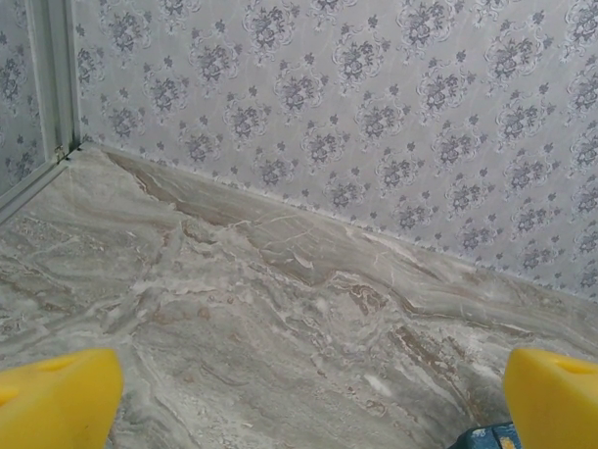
The distance between the lens and point <529, 304> is 594 mm.
The nearer to the camera, of point <503, 407> and point <310, 74>, is point <503, 407>.
From the camera's viewpoint, the farther of point <149, 329> and point <186, 154> is point <186, 154>.
Point <310, 74> and point <476, 50> sit about 204 mm from each other.
Measured from the camera, point <476, 50> is 459 mm away.
